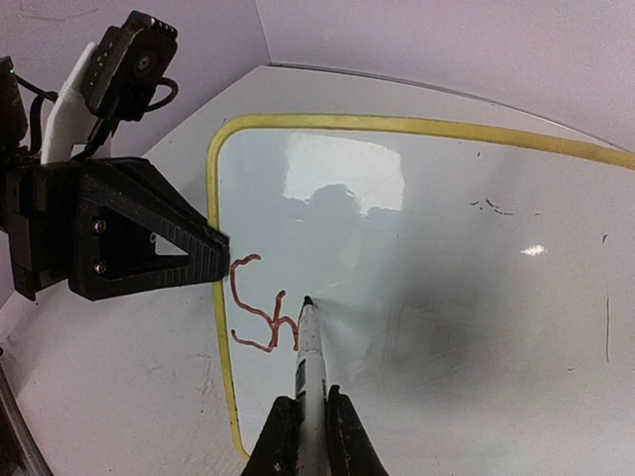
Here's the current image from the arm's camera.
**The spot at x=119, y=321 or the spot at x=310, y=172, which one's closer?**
the spot at x=310, y=172

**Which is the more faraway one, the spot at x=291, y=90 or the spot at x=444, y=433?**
the spot at x=291, y=90

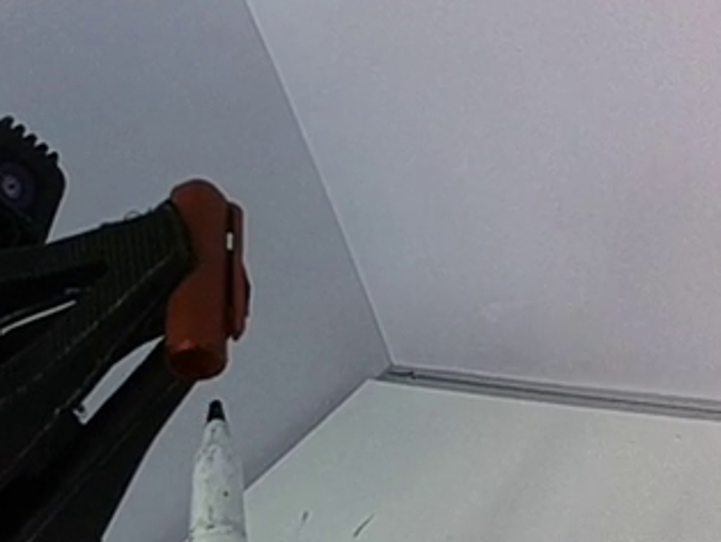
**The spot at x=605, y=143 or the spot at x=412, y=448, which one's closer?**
the spot at x=605, y=143

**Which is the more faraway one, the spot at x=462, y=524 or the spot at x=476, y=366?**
the spot at x=476, y=366

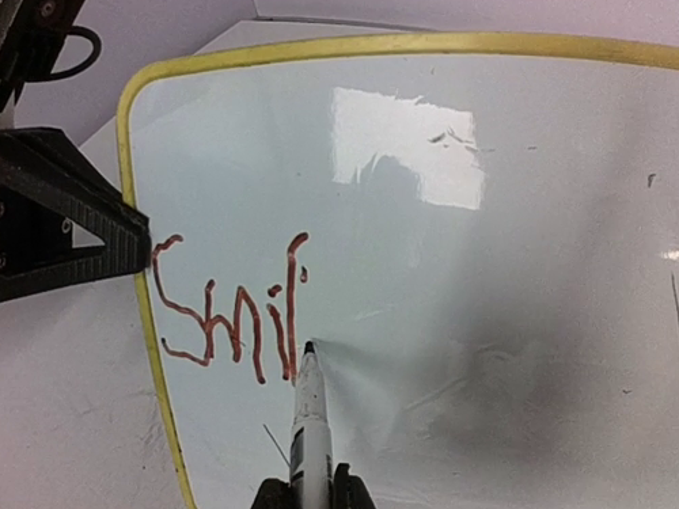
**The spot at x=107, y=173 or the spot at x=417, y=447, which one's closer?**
the spot at x=417, y=447

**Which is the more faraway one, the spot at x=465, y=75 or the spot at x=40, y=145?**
the spot at x=40, y=145

